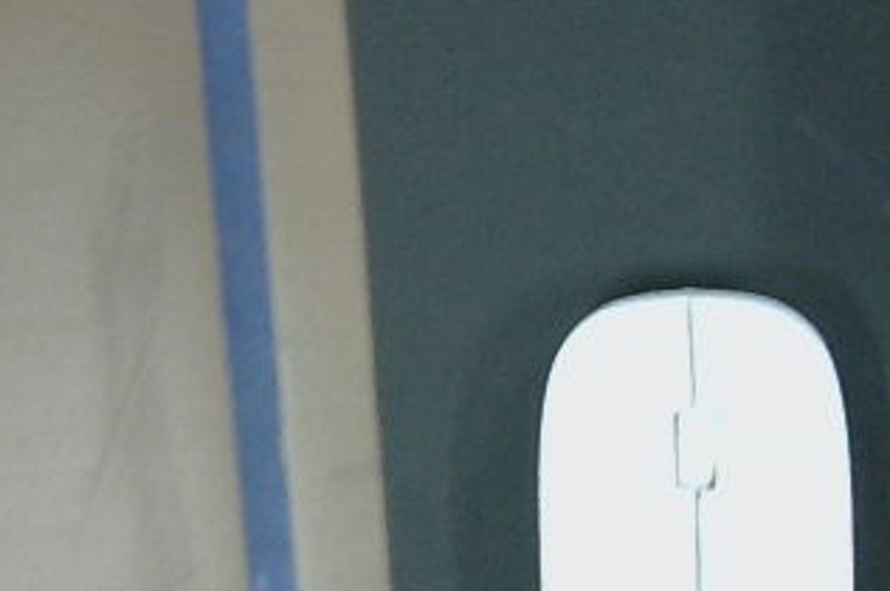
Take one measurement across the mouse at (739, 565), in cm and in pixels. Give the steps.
Real size ≈ 5.8 cm
Edges: (542, 565), (851, 565)
Apparent size = 851 − 542 = 309 px
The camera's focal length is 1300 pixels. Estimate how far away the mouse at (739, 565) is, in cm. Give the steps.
Distance from the camera = focal length × real size ÷ apparent size = 1300 × 5.8 ÷ 309 = 24.4 cm
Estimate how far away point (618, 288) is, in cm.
25.2
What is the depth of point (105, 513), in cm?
26.5
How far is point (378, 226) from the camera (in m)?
0.251
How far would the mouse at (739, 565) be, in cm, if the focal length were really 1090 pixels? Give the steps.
Distance from the camera = focal length × real size ÷ apparent size = 1090 × 5.8 ÷ 309 = 20.5 cm
